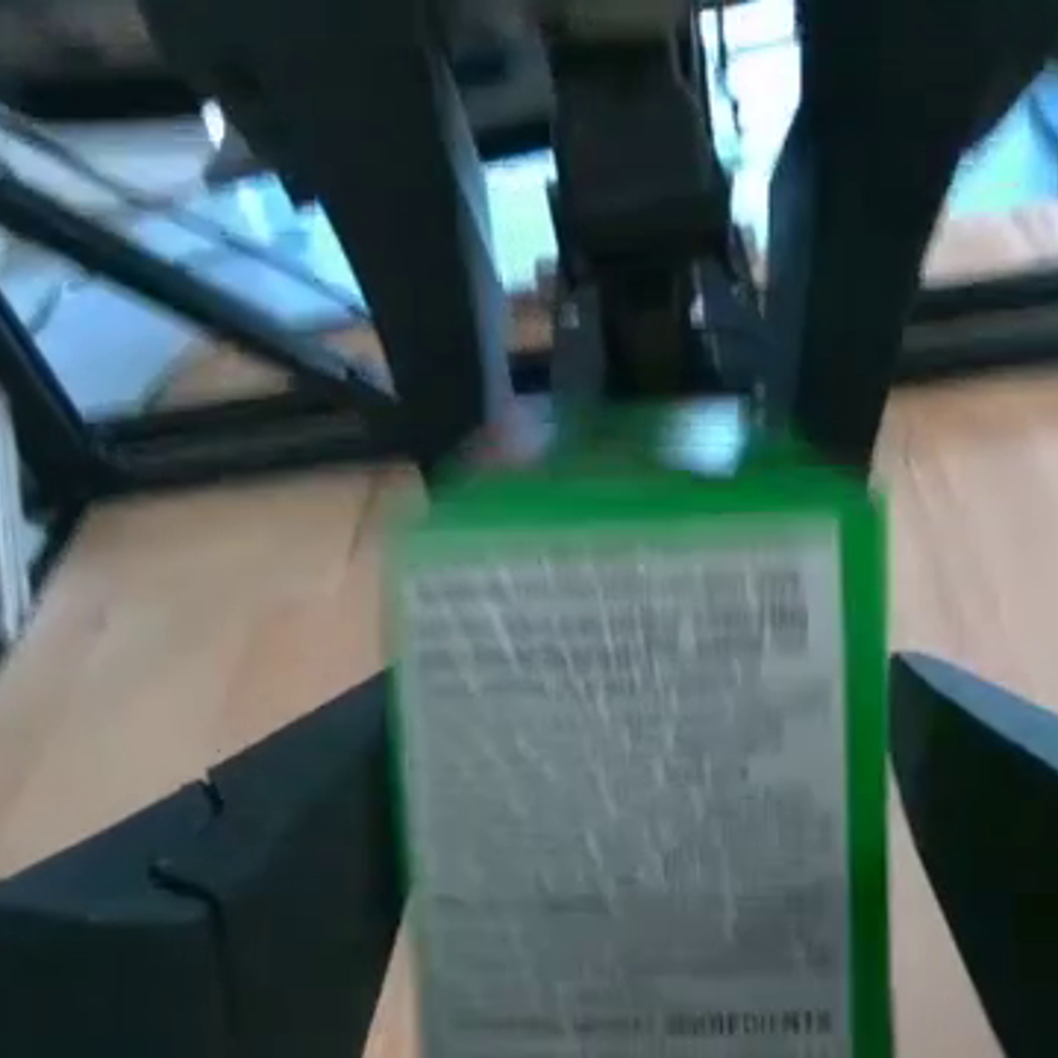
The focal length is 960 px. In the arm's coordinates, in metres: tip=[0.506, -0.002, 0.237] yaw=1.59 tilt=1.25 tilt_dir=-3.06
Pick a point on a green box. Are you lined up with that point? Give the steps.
Green box: at (639, 592)
Spot straight below the gripper: (660, 693)
Gap right in the image ≈ 0.001 m
Gap up in the image ≈ -0.016 m, after correcting for the viewing angle (in raw pixels, the point is above the landing spot)
Image right, in the arm's axes = (cos(yaw), sin(yaw)) = (cos(1.59), sin(1.59)) = (-0.019, 1.000)
Image up, in the arm's axes = (-sin(yaw), cos(yaw)) = (-1.000, -0.019)
Move = gap right × image right + gap up × image up = 0.001 × (-0.019, 1.000) + (-0.016) × (-1.000, -0.019) = (0.016, 0.001) m
Goal = tip + move = (0.506, -0.002) + (0.016, 0.001) = (0.522, -0.001) m
Distance to move = √(0.016² + 0.001²) = 0.016 m
Lined up (within 0.02 m)? 0.016 < 0.02, so yes
